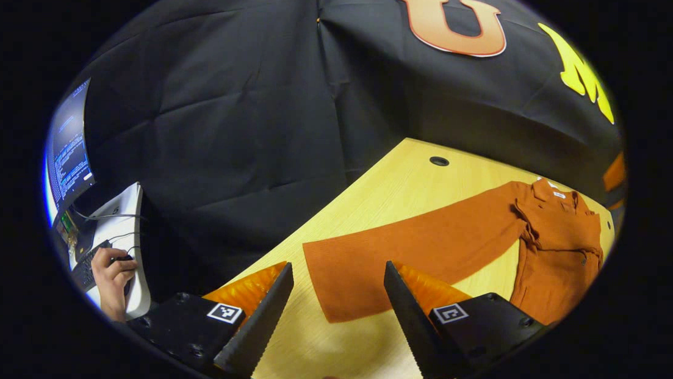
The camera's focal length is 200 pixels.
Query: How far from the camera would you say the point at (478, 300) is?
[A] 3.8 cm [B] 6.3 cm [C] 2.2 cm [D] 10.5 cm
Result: B
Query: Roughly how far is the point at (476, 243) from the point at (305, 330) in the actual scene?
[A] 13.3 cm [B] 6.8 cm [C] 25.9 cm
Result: C
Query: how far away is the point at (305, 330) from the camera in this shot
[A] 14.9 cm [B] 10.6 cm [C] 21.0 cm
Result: A
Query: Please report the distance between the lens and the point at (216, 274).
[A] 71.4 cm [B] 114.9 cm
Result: A
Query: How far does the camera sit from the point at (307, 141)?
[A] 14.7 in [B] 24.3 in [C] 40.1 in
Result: B
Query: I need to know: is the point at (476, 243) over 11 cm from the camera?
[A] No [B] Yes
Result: B
